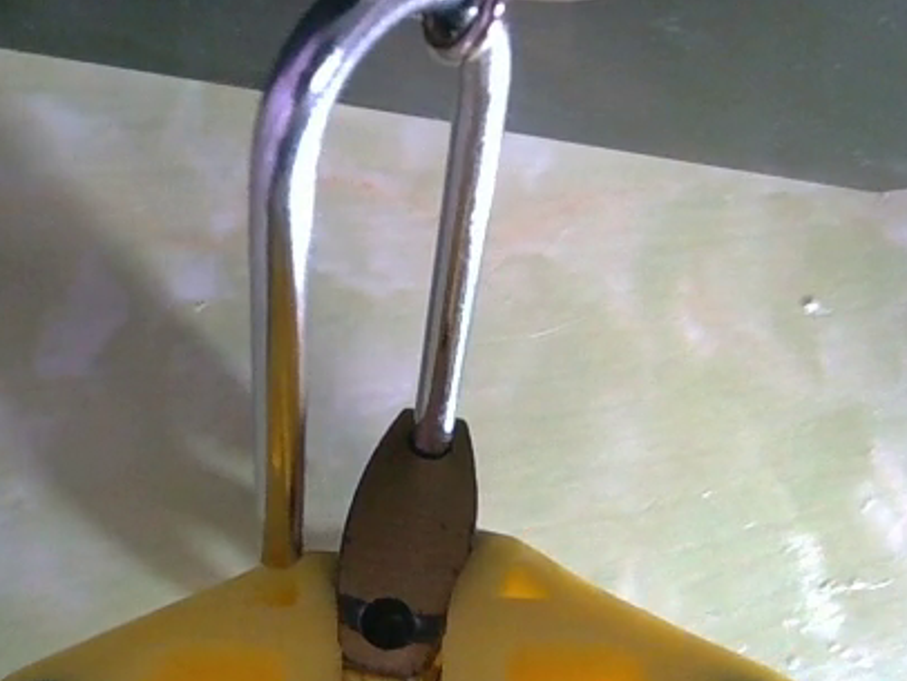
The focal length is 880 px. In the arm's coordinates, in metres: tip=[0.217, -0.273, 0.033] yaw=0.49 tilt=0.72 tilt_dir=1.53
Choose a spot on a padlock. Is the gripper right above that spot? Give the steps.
Padlock: at (409, 503)
Going straight down, the gripper lands at: (389, 541)
Error right in the picture ≈ -0.002 m
Error up in the picture ≈ 0.005 m
Picture right, in the arm's axes = (cos(yaw), sin(yaw)) = (cos(0.49), sin(0.49)) = (0.882, 0.471)
Picture up, in the arm's axes = (-sin(yaw), cos(yaw)) = (-0.471, 0.882)
Move = error right × picture right + error up × picture up = -0.002 × (0.882, 0.471) + 0.005 × (-0.471, 0.882) = (-0.004, 0.003) m
Target = tip + move = (0.217, -0.273) + (-0.004, 0.003) = (0.213, -0.270) m
Distance to move = √((-0.004)² + 0.003²) = 0.005 m
Lined up (within 0.02 m)? 0.005 < 0.02, so yes
